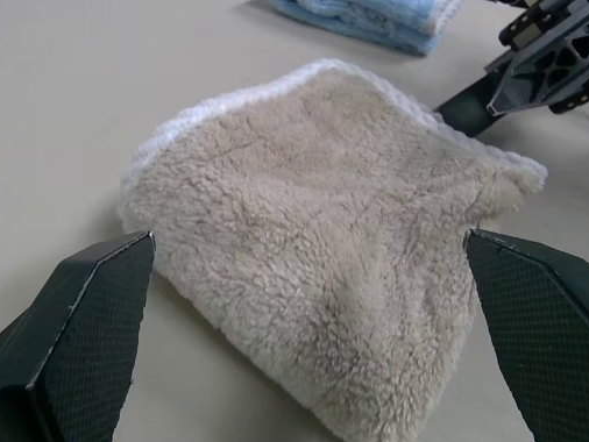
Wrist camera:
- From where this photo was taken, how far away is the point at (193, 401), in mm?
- 124 millimetres
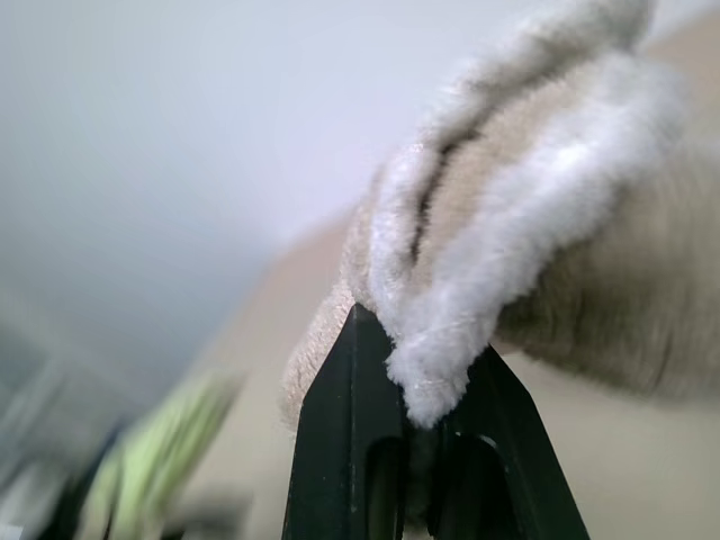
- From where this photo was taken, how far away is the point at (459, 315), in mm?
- 60 millimetres
